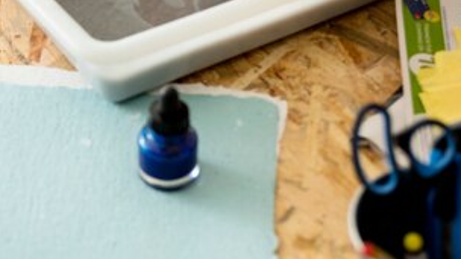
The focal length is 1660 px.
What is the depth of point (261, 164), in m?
1.17
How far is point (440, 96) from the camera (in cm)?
119.8
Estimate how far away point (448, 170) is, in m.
1.01
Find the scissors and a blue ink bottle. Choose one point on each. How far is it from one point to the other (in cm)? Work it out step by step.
Scissors: at (410, 185), depth ≈ 101.6 cm
Blue ink bottle: at (167, 144), depth ≈ 112.7 cm
Offset in the image plane ≈ 14.8 cm
Depth offset = 112.7 − 101.6 = 11.1 cm
Straight-line distance = √(offset in the image plane² + depth offset²) = √(14.8² + 11.1²) = 18.5 cm
